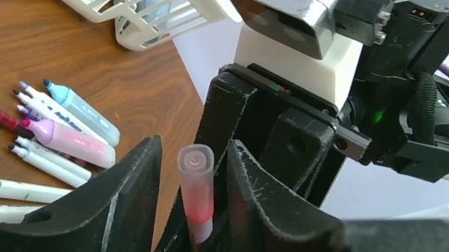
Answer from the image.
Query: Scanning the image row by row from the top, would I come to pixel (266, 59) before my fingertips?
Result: Yes.
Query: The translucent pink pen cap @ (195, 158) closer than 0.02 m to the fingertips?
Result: yes
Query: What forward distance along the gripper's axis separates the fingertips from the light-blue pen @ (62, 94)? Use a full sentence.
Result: The light-blue pen @ (62, 94) lies ahead of the gripper tips, along the gripper axis, by 0.145 m.
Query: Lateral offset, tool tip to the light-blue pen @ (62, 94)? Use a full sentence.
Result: Measured sideways from the fingers, the position of the light-blue pen @ (62, 94) is 0.135 m left.
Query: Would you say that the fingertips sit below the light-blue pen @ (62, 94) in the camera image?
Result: Yes.
